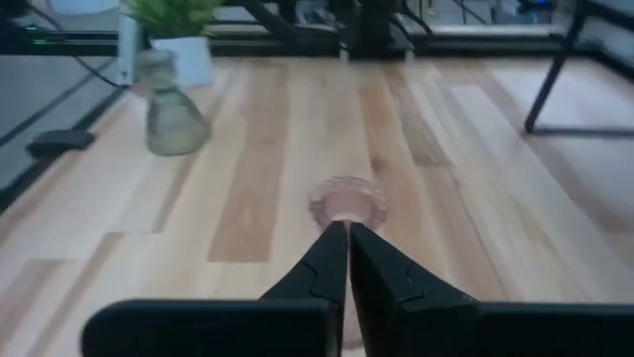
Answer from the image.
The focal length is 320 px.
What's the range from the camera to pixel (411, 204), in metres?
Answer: About 0.277 m from the camera.
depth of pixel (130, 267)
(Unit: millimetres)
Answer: 229 mm or so.
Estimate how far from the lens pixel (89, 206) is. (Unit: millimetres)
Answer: The depth is 273 mm.
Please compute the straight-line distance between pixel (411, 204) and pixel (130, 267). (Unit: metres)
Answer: About 0.223 m, straight-line.
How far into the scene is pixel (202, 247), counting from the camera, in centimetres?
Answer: 24.2 cm.
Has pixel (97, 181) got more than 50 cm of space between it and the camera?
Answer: No.
